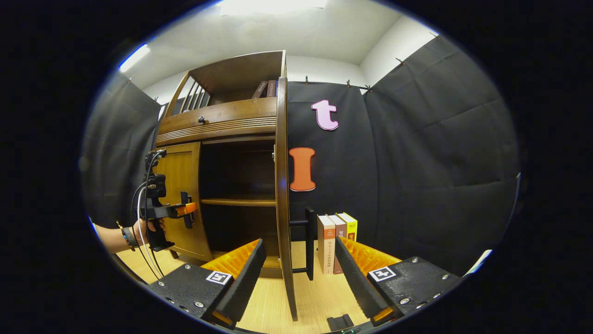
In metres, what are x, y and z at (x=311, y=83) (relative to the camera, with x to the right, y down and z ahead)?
(0.116, -0.831, 1.054)

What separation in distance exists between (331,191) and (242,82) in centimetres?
102.2

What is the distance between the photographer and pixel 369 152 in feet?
3.207

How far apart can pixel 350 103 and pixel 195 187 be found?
1.194m

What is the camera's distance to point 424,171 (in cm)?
60.8

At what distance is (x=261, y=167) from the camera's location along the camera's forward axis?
30.24 inches

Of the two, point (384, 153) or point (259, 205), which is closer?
point (259, 205)

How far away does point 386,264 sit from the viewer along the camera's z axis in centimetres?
7.5

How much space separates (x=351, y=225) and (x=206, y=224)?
21.59 inches

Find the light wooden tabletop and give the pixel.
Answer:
[319,297]

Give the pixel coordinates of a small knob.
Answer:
(201, 120)

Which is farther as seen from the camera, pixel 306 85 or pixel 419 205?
pixel 306 85

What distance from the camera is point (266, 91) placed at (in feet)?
2.292

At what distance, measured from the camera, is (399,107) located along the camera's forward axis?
29.81 inches

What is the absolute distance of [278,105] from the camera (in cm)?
16.7

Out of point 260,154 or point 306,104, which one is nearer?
point 260,154

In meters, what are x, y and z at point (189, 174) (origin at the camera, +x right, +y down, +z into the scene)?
(-0.396, 0.017, 0.440)

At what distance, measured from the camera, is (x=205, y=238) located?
42.8 centimetres

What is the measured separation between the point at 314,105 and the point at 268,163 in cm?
63.2
